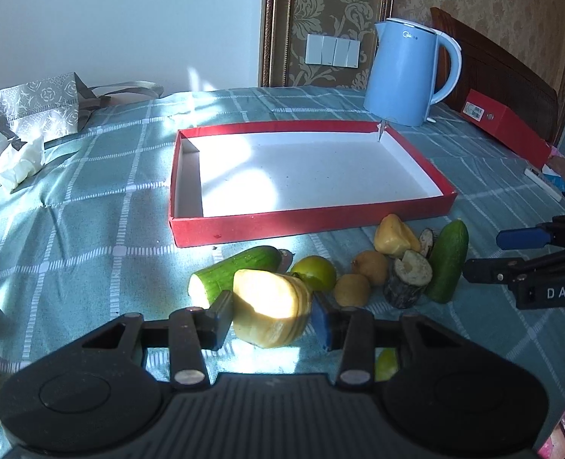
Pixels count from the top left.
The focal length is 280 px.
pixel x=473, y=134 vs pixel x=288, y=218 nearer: pixel x=288, y=218
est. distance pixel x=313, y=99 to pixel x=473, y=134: 44 cm
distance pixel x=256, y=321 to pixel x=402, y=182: 30 cm
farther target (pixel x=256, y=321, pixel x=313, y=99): pixel x=313, y=99
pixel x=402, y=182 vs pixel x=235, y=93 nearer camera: pixel x=402, y=182
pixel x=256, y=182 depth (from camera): 32 cm
